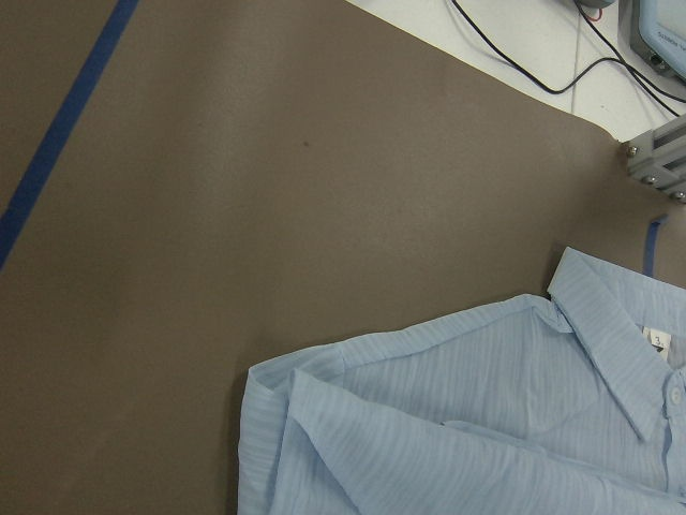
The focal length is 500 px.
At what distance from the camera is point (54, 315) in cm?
22.8

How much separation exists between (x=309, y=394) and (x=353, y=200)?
12.0 centimetres

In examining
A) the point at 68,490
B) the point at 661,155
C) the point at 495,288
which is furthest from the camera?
the point at 661,155

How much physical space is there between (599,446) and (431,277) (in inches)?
6.16

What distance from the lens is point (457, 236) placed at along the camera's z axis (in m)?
0.321

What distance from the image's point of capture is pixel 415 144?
0.328 m

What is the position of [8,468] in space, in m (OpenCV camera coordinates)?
(-0.141, 0.087, 0.207)

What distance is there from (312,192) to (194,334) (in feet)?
0.343

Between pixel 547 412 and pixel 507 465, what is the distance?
47 millimetres

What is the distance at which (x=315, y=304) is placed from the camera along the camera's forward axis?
0.904ft

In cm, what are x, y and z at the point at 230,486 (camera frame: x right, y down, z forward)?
(-5.4, 10.7, 23.7)

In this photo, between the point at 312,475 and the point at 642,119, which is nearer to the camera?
the point at 312,475

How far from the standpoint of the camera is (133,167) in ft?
0.848

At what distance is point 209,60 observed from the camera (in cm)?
29.0

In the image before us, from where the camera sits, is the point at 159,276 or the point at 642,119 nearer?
the point at 159,276

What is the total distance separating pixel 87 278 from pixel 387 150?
0.617 feet

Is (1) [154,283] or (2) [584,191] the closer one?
(1) [154,283]

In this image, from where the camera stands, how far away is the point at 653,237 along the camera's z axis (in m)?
0.387

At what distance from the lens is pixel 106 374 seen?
0.230 m

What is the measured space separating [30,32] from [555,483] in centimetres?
37.6

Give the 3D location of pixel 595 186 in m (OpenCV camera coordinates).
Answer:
(0.191, -0.056, 0.378)

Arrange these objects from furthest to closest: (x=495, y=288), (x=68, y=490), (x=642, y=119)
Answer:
(x=642, y=119) > (x=495, y=288) > (x=68, y=490)

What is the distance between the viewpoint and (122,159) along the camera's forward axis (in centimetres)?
25.8
